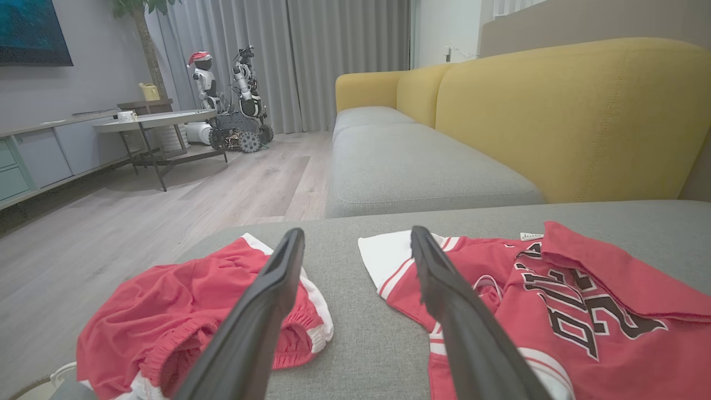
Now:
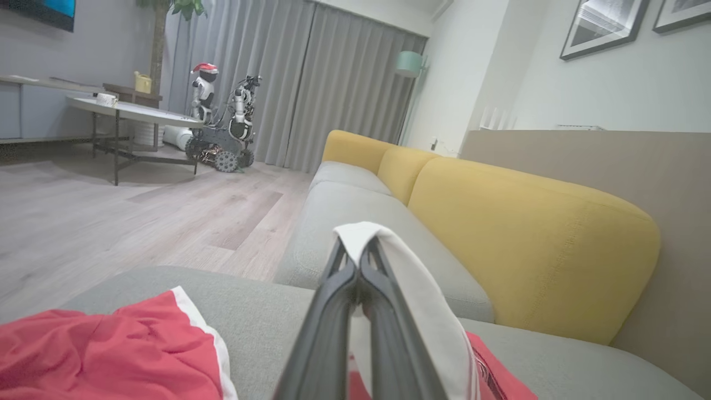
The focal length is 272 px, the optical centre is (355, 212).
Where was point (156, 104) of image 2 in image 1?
[169, 107]
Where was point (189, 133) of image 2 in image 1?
[207, 126]
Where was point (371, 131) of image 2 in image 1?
[378, 66]
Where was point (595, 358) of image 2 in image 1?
[658, 209]
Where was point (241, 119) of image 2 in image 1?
[248, 95]
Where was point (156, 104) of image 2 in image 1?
[170, 108]
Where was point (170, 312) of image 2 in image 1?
[247, 251]
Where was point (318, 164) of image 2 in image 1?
[334, 118]
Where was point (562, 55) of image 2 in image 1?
out of view
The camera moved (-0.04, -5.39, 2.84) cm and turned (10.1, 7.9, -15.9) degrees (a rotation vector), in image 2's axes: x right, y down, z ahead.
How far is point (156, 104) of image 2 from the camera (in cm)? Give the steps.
In image 1: (169, 107)
Lens distortion: small
Without the rotation = (169, 107) rotated by (-10.1, -7.9, 15.9) degrees = (157, 99)
Shift in y = 99 - 104 = -5 px, too small to triangulate
Depth: about 249.5 cm
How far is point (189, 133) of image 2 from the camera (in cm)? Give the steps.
In image 1: (207, 126)
Lens distortion: small
Without the rotation = (207, 126) rotated by (-10.1, -7.9, 15.9) degrees = (189, 128)
Shift in y = 128 - 133 = -5 px, too small to triangulate
Depth: about 278.4 cm
